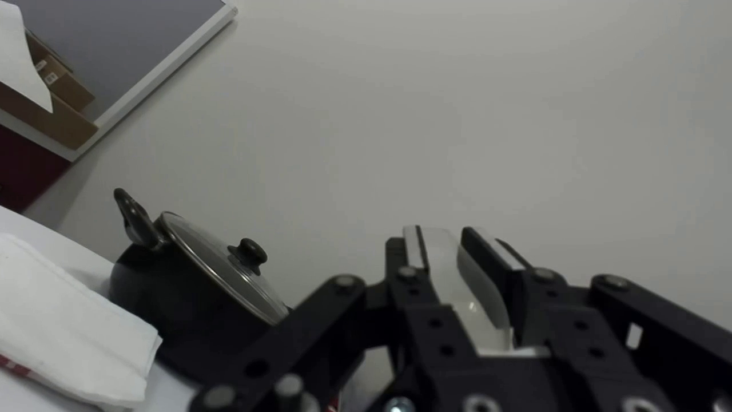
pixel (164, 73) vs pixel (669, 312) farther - pixel (164, 73)
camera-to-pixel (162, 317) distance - 45 cm
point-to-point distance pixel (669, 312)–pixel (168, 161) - 112 cm
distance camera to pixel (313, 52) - 108 cm
